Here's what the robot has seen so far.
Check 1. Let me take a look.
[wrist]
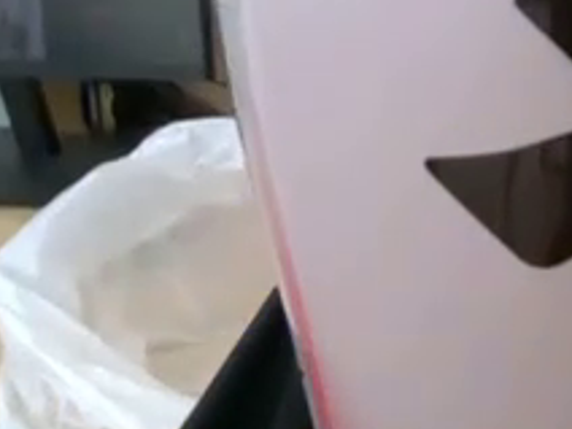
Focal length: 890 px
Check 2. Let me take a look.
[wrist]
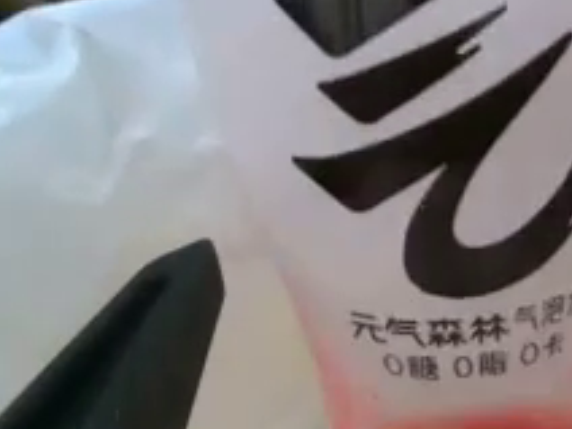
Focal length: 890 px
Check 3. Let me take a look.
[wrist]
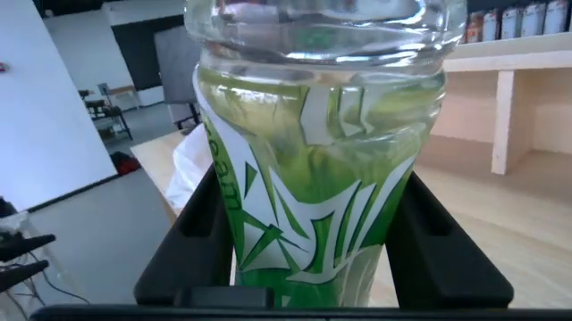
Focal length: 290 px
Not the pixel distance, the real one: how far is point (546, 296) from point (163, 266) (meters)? 0.343
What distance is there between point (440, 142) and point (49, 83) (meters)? 2.960
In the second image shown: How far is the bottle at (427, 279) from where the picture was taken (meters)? 0.114
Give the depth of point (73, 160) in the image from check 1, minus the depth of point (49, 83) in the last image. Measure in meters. -1.432
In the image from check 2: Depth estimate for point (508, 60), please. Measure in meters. 0.098
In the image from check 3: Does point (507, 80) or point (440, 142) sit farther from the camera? point (440, 142)
